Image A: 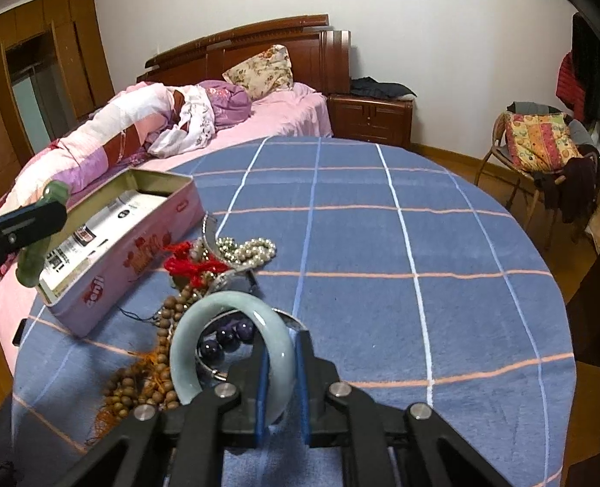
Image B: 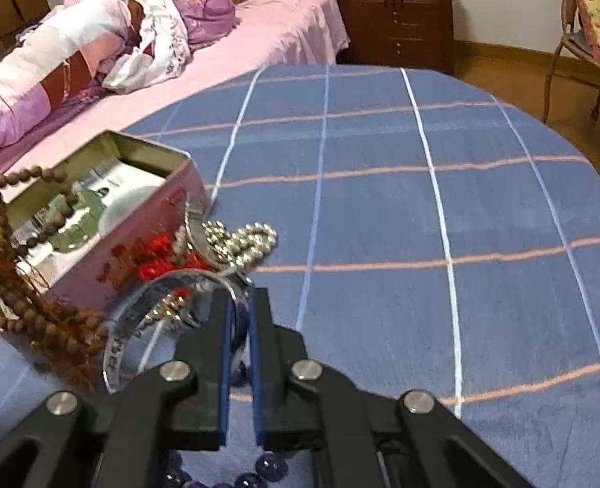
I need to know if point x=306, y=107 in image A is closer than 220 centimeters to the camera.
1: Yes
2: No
1

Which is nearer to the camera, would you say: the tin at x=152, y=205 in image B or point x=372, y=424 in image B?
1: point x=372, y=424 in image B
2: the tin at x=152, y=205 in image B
1

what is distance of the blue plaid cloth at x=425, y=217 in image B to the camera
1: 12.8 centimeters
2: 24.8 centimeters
2

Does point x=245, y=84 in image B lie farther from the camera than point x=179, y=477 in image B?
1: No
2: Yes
2

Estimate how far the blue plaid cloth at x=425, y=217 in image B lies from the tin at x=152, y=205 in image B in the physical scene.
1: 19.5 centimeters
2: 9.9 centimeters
1

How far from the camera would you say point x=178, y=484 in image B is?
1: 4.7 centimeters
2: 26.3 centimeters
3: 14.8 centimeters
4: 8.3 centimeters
3

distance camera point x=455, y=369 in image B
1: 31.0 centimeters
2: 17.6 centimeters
2

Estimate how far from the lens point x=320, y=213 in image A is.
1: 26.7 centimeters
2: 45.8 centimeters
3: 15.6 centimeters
1

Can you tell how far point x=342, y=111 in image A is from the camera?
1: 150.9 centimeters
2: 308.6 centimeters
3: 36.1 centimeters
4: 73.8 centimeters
1

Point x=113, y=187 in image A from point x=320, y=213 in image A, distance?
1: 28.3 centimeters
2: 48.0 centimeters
1

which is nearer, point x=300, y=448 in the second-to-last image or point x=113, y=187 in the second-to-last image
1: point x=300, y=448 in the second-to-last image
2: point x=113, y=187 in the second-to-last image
1

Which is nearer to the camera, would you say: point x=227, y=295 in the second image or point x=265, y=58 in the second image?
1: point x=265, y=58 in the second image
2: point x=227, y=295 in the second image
2

